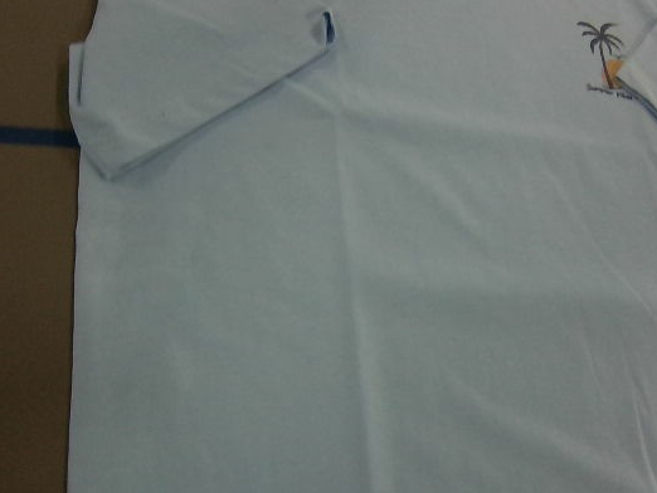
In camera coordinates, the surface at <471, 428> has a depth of 30.8 centimeters.
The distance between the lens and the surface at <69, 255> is 27.2 centimeters.
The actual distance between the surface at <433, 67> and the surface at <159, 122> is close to 17.9 centimeters.
